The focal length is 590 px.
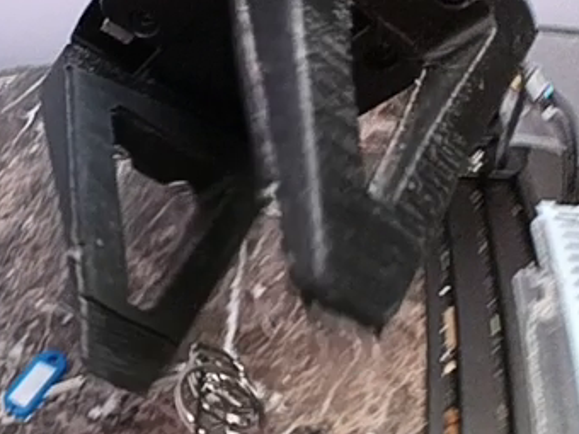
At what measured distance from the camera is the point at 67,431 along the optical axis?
284 millimetres

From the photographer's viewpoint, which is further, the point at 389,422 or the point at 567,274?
the point at 567,274

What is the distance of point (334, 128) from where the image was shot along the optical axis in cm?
6.3

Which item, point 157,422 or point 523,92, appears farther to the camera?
point 523,92

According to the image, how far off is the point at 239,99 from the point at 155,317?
2.55 inches

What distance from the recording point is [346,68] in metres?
0.066

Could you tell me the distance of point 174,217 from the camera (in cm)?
41.8

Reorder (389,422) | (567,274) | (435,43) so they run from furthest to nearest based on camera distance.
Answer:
(567,274) → (389,422) → (435,43)

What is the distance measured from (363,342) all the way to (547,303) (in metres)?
0.117

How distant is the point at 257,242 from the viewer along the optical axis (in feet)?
1.285

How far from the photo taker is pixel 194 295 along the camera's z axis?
0.122 m

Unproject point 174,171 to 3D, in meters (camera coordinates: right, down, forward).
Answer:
(-0.029, -0.012, 0.145)

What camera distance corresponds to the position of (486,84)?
89 millimetres

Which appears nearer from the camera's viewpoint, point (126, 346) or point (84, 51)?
point (126, 346)

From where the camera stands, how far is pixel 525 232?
37.9 cm

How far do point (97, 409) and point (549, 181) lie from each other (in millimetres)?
355

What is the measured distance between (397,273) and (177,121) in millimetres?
91

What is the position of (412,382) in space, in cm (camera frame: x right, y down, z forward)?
(6.8, 8.6, 30.0)

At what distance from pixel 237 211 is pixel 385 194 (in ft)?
0.254

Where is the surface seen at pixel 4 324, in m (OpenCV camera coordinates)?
(-0.186, 0.070, 0.346)

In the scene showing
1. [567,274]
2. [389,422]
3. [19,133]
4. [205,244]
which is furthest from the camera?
[19,133]

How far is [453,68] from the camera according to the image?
0.298ft

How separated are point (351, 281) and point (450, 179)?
27 millimetres
